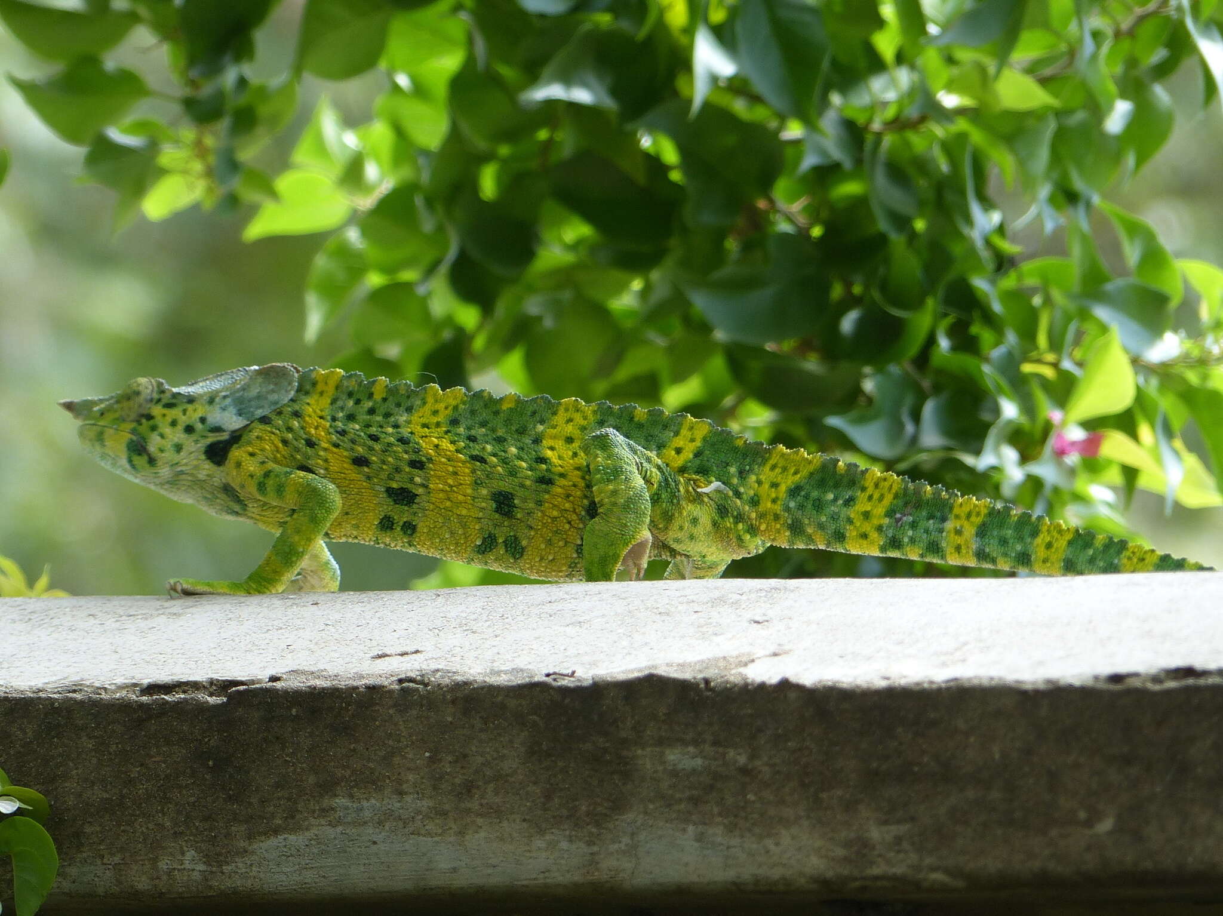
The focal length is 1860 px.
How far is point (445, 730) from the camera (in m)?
0.422
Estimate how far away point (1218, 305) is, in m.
0.628
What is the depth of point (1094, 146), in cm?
60.5
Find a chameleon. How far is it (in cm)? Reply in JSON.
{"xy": [540, 483], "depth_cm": 54.5}
